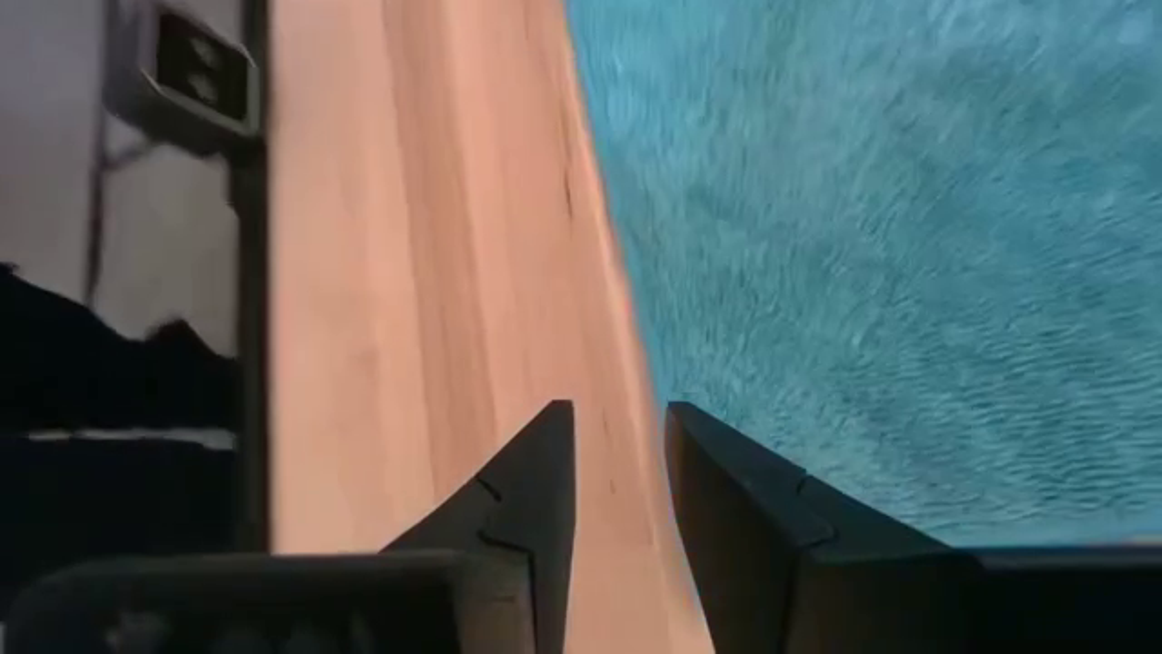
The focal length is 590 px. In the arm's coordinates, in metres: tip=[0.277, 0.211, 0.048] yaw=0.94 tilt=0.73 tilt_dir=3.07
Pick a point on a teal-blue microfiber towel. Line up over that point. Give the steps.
Teal-blue microfiber towel: at (881, 157)
Spot straight below the gripper: (709, 436)
Offset right in the picture ≈ 0.051 m
Offset up in the picture ≈ 0.073 m
Picture right, in the arm's axes = (cos(yaw), sin(yaw)) = (cos(0.94), sin(0.94)) = (0.590, 0.808)
Picture up, in the arm's axes = (-sin(yaw), cos(yaw)) = (-0.808, 0.590)
Move = offset right × picture right + offset up × picture up = 0.051 × (0.590, 0.808) + 0.073 × (-0.808, 0.590) = (-0.029, 0.084) m
New position = tip + move = (0.277, 0.211) + (-0.029, 0.084) = (0.248, 0.295) m
Distance to move = √((-0.029)² + 0.084²) = 0.089 m
Already lined up (within 0.02 m)? 0.089 ≥ 0.02, so no
